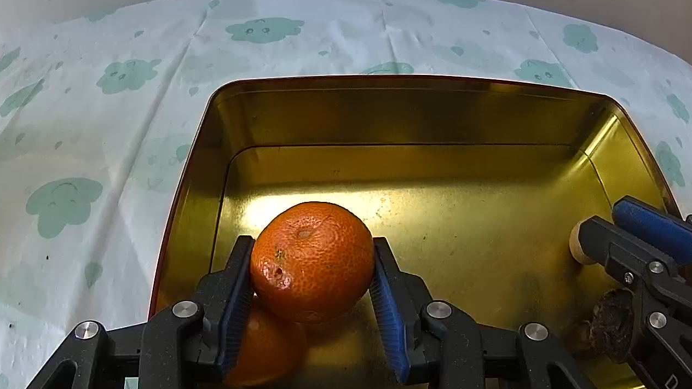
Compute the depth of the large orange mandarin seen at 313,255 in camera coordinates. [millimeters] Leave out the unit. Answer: 94
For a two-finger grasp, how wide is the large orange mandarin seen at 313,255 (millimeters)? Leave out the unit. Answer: 38
